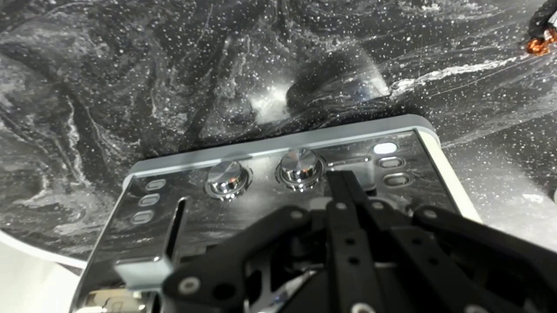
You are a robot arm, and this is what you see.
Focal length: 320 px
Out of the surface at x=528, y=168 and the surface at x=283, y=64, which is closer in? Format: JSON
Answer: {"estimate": "surface at x=283, y=64"}
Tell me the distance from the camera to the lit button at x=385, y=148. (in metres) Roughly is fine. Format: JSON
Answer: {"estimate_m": 0.25}
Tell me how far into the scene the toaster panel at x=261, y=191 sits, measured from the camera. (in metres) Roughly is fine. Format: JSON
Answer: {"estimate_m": 0.24}
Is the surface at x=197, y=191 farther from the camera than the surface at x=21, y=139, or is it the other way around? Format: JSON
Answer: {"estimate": "surface at x=21, y=139"}
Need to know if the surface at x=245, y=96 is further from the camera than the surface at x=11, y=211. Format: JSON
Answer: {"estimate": false}
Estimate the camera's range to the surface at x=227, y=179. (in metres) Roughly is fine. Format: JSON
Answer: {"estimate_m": 0.24}
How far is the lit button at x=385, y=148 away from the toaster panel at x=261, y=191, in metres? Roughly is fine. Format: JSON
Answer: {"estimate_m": 0.10}
